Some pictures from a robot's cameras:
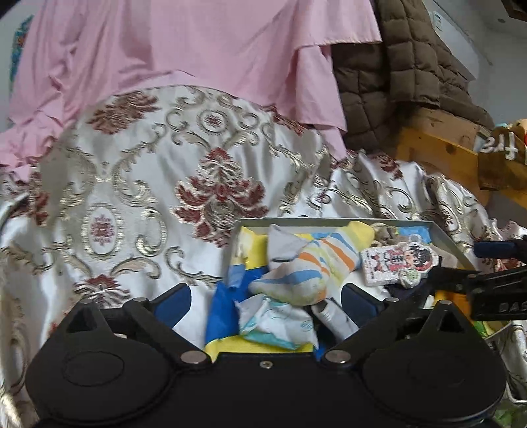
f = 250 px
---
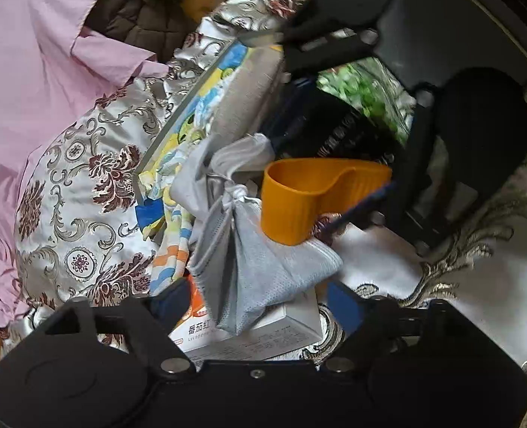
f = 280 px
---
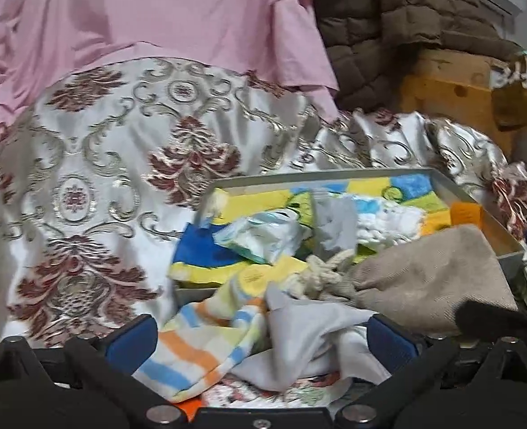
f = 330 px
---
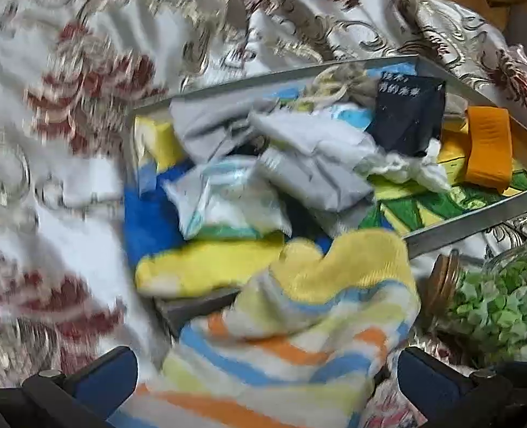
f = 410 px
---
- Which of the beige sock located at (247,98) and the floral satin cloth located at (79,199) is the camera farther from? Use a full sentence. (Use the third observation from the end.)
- Of the pair the beige sock located at (247,98) and the floral satin cloth located at (79,199), the one farther out is the floral satin cloth.
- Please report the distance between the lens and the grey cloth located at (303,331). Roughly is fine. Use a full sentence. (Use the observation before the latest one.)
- The camera sees the grey cloth located at (303,331) at a depth of 162 millimetres.
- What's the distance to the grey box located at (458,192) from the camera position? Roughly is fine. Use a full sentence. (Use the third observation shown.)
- The range from the camera to the grey box located at (458,192) is 407 millimetres.
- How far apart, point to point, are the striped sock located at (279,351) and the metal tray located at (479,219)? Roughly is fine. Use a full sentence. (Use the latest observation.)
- The direct distance between the striped sock located at (279,351) and the metal tray located at (479,219) works out to 166 millimetres.
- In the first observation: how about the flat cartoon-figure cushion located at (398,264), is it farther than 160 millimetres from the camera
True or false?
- true
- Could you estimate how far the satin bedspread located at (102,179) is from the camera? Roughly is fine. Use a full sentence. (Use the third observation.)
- In camera coordinates, the satin bedspread located at (102,179) has a depth of 440 millimetres.
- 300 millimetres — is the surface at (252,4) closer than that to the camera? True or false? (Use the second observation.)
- false
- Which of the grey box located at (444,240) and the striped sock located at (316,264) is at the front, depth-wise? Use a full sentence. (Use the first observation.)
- The grey box located at (444,240) and the striped sock located at (316,264) differ in depth, and the closer of them is the striped sock.
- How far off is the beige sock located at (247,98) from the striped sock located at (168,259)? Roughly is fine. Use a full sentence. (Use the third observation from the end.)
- The estimated distance from the beige sock located at (247,98) to the striped sock located at (168,259) is 151 millimetres.
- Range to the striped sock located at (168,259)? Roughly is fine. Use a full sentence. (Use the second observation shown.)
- The photo places the striped sock located at (168,259) at a depth of 226 millimetres.
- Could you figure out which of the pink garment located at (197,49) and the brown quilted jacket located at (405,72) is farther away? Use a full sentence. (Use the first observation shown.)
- Of the pink garment located at (197,49) and the brown quilted jacket located at (405,72), the one farther from the camera is the pink garment.
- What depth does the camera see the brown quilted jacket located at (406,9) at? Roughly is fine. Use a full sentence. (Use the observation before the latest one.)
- The brown quilted jacket located at (406,9) is at a depth of 568 millimetres.
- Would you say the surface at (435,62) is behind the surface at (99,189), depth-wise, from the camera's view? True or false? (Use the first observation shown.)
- true
